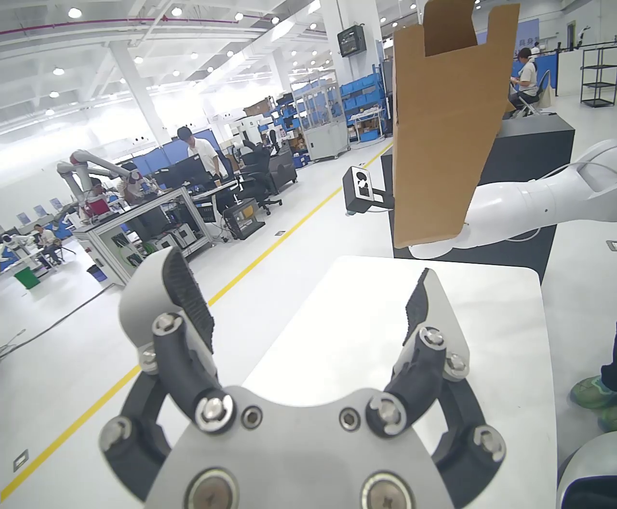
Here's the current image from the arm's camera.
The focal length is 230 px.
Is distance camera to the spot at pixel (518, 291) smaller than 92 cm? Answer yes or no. Yes
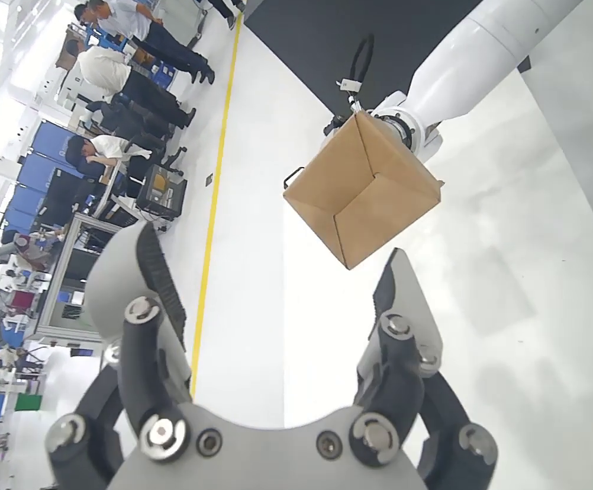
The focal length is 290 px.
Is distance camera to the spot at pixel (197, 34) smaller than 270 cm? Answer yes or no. No
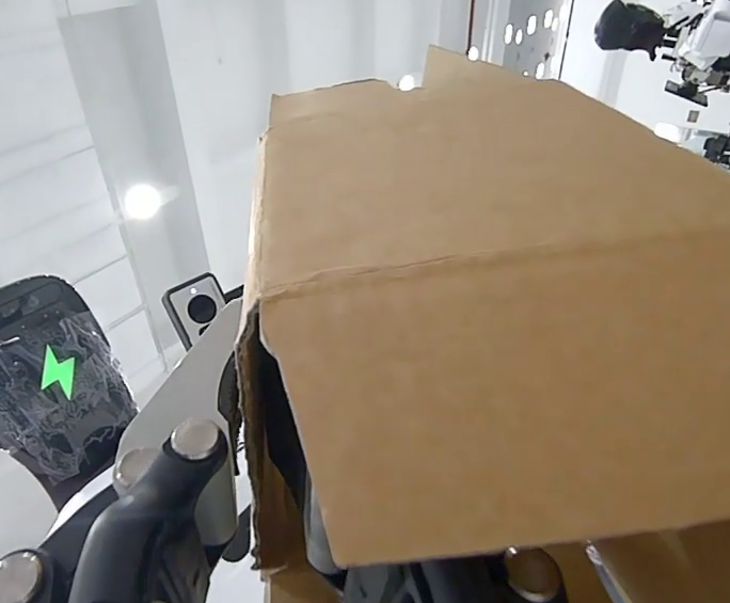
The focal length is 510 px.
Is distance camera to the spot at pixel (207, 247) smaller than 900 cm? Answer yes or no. Yes
